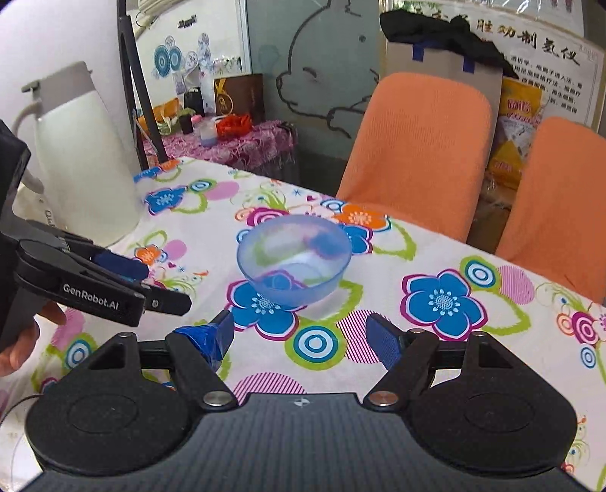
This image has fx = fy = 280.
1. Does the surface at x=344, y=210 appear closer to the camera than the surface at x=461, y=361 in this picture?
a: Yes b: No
b
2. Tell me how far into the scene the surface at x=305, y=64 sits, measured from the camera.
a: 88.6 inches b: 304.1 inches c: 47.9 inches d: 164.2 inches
c
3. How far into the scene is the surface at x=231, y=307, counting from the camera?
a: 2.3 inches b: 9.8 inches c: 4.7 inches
b
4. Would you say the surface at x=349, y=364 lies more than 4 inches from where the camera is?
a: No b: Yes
b
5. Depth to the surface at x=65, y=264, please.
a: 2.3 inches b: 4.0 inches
b
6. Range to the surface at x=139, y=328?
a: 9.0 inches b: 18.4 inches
a
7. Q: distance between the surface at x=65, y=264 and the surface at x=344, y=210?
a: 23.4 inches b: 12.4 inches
b
